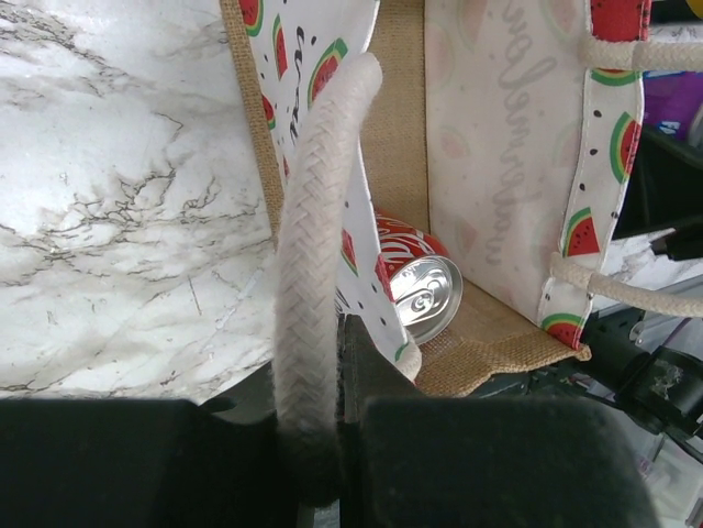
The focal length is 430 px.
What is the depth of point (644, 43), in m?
0.18
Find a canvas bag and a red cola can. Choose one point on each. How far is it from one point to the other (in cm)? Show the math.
Canvas bag: pixel (489, 340), depth: about 25.0 cm
Red cola can: pixel (419, 272), depth: about 21.8 cm
Offset across the image: about 6.0 cm
Depth offset = 25.0 - 21.8 = 3.2 cm
Total distance = sqrt(offset across the image^2 + depth offset^2) = sqrt(6.0^2 + 3.2^2) = 6.8 cm
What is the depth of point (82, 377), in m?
0.28
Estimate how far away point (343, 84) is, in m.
0.09
